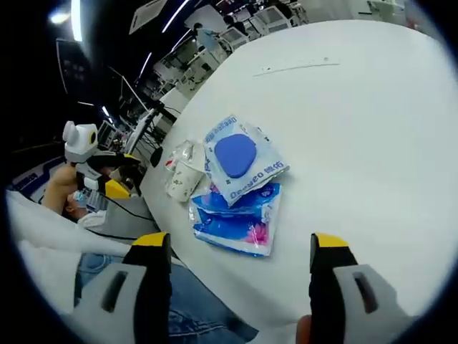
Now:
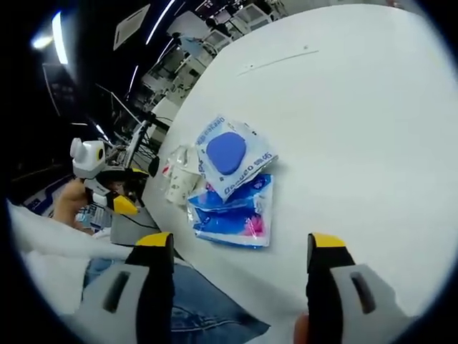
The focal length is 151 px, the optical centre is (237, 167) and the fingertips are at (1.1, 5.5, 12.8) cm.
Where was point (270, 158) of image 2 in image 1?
[281, 168]
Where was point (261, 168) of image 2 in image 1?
[271, 177]
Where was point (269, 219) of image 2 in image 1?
[273, 229]
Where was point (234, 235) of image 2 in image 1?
[235, 240]
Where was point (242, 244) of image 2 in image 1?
[242, 250]
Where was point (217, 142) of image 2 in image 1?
[227, 142]
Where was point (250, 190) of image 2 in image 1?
[257, 197]
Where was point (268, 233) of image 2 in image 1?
[270, 242]
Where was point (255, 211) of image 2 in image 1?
[261, 220]
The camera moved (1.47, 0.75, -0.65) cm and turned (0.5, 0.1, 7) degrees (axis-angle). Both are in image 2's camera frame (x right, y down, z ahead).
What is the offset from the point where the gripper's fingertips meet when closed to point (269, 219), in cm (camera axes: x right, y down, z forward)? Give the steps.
In image 1: (273, 229)
Lens distortion: too large to triangulate
Depth by eye ≈ 18.6 cm
Right of the camera ≈ 4.2 cm
Down from the camera ≈ 6.9 cm
Offset = (right, down, depth) − fingertips = (4.2, 6.9, 18.6) − (1.1, 5.5, 12.8) = (3.1, 1.4, 5.8) cm
Between the fingers? no
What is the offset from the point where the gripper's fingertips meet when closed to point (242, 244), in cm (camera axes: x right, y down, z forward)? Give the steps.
In image 1: (242, 250)
Lens distortion: too large to triangulate
Depth by eye ≈ 18.7 cm
Right of the camera ≈ 0.7 cm
Down from the camera ≈ 10.5 cm
Offset = (right, down, depth) − fingertips = (0.7, 10.5, 18.7) − (1.1, 5.5, 12.8) = (-0.4, 5.0, 5.9) cm
Between the fingers? no
